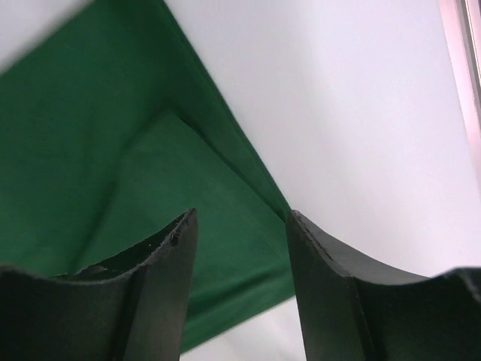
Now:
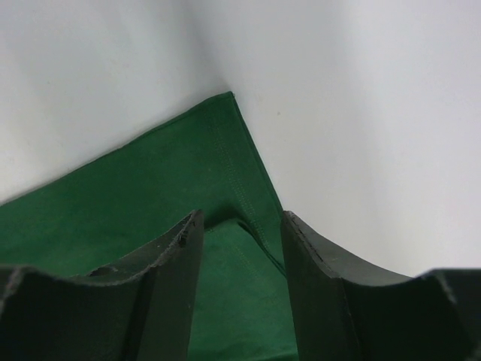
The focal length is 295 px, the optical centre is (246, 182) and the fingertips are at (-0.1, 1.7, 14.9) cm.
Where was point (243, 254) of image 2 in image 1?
[191, 156]
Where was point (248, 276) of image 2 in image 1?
[202, 184]
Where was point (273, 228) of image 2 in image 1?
[222, 129]
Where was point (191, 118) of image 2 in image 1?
out of view
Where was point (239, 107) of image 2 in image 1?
out of view
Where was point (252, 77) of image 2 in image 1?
out of view
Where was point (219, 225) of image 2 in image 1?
[156, 121]
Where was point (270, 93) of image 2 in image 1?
out of view
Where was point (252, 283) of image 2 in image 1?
[209, 192]
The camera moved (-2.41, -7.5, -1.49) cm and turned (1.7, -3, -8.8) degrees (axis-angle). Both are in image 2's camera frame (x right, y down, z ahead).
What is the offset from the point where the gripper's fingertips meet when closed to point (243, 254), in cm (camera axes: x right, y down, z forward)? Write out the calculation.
Match in image 1: (191, 156)
Lens distortion: small
Without the rotation = (191, 156) rotated by (-1.7, 3, 8.8) degrees = (211, 158)
Disparity in y = 158 − 254 = -96 px
Pixels from centre = 158 − 182 = -24 px
Depth = (focal length × move down − pixels from centre × move ahead) / disparity = (295 × (-7.5) − (-24) × (-1.49)) / (-96) = (-2212.5 − 35.76) / (-96) = -2248.26 / (-96) = 23.4 cm
Right of the camera = (x − centre x) × depth / focal length = (243 − 246) × 23.4 / 295 = -0.2 cm
Down from the camera = (y − centre y) × depth / focal length = (254 − 182) × 23.4 / 295 = 5.7 cm
From the fingertips = (right, down, depth) − fingertips = (-0.2, 5.7, 23.4) − (-0.1, 1.7, 14.9) = (-0.1, 4.0, 8.5) cm
Between the fingers? no
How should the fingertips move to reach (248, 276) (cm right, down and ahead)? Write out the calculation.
Match in image 1: (202, 184)
Lens distortion: small
Without the rotation = (202, 184) rotated by (-1.7, 3, 8.8) degrees = (217, 187)
Disparity in y = 187 − 276 = -89 px
Pixels from centre = 187 − 182 = 5 px
Depth = (focal length × move down − pixels from centre × move ahead) / disparity = (295 × (-7.5) − 5 × (-1.49)) / (-89) = (-2212.5 − (-7.45)) / (-89) = -2205.05 / (-89) = 24.8 cm
Right of the camera = (x − centre x) × depth / focal length = (248 − 246) × 24.8 / 295 = 0.2 cm
Down from the camera = (y − centre y) × depth / focal length = (276 − 182) × 24.8 / 295 = 7.9 cm
From the fingertips = (right, down, depth) − fingertips = (0.2, 7.9, 24.8) − (-0.1, 1.7, 14.9) = (0.3, 6.2, 9.9) cm
Between the fingers? no
